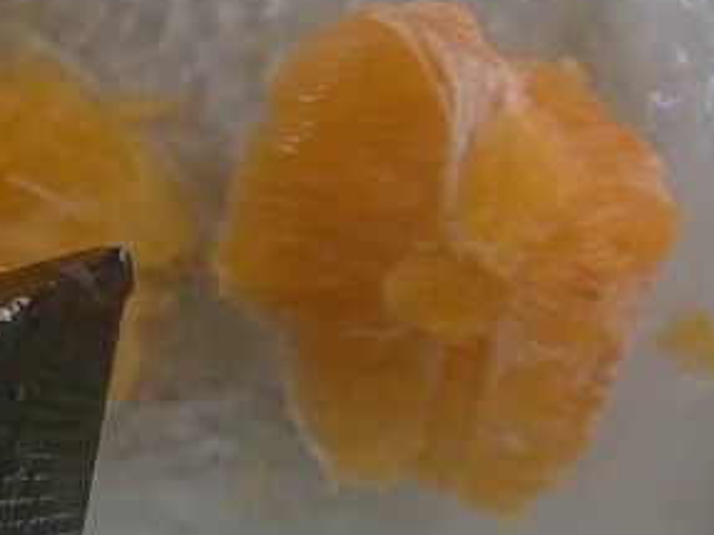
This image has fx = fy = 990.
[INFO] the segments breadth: 4.4 cm
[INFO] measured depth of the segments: 9.7 cm
